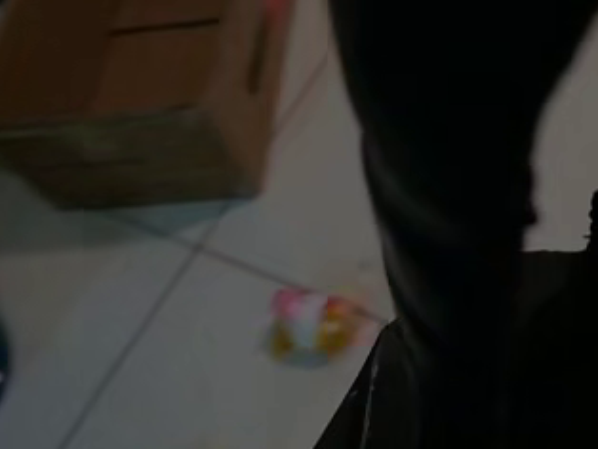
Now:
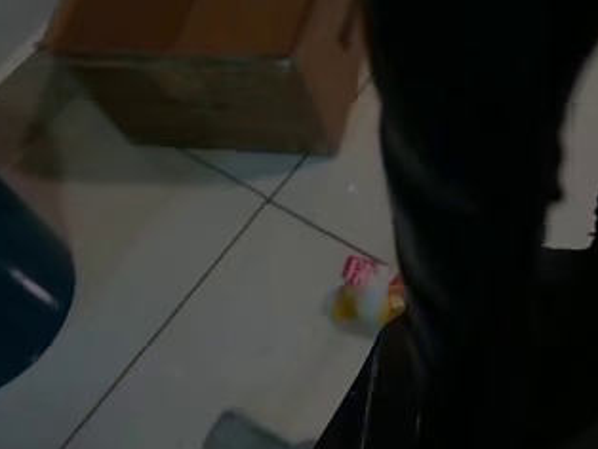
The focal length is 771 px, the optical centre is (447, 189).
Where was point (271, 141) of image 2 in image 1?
[194, 190]
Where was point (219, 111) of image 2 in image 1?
[138, 167]
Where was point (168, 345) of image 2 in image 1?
[112, 402]
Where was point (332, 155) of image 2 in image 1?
[255, 195]
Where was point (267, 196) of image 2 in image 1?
[196, 245]
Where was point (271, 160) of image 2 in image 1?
[196, 209]
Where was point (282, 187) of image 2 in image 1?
[211, 233]
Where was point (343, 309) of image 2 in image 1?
[280, 342]
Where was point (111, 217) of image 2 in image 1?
[42, 285]
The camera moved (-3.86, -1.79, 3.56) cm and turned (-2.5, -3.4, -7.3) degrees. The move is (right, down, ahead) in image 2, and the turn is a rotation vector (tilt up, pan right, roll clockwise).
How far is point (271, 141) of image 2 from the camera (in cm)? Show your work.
Match in image 1: (194, 190)
Lens distortion: small
Corrected for the turn = (194, 190) rotated by (2.5, 3.4, 7.3) degrees = (247, 128)
Parallax in x = 247 − 271 = -24 px
Pixels from centre = 247 − 447 = -200 px
Depth = (focal length × move right − pixels from centre × move ahead) / parallax = (771 × (-3.86) − (-200) × 3.56) / (-24) = (-2976.06 − (-712)) / (-24) = -2264.06 / (-24) = 94.3 cm
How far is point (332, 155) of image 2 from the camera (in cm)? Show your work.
Match in image 1: (255, 195)
Lens distortion: small
Corrected for the turn = (255, 195) rotated by (2.5, 3.4, 7.3) degrees = (306, 140)
Parallax in x = 306 − 332 = -26 px
Pixels from centre = 306 − 447 = -141 px
Depth = (focal length × move right − pixels from centre × move ahead) / parallax = (771 × (-3.86) − (-141) × 3.56) / (-26) = (-2976.06 − (-501.96)) / (-26) = -2474.1 / (-26) = 95.2 cm
